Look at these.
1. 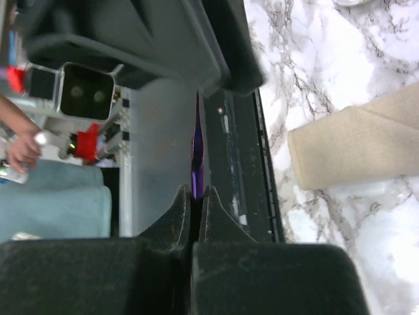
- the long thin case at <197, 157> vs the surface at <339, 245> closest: the long thin case at <197, 157>
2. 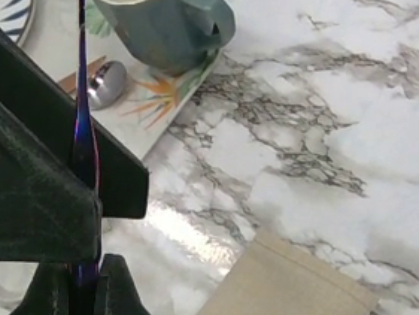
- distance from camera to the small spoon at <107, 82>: 509 millimetres
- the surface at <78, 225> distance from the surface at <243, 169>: 361 millimetres
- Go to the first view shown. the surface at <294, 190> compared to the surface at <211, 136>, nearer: the surface at <294, 190>
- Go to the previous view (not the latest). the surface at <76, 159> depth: 1033 millimetres
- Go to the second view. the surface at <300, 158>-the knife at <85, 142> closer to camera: the knife at <85, 142>
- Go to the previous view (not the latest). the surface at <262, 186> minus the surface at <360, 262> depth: 119 millimetres
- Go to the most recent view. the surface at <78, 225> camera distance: 104 millimetres
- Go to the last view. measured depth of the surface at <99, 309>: 102 millimetres
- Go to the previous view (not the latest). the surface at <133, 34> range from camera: 101 millimetres
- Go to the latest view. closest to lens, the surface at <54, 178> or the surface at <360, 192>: the surface at <54, 178>
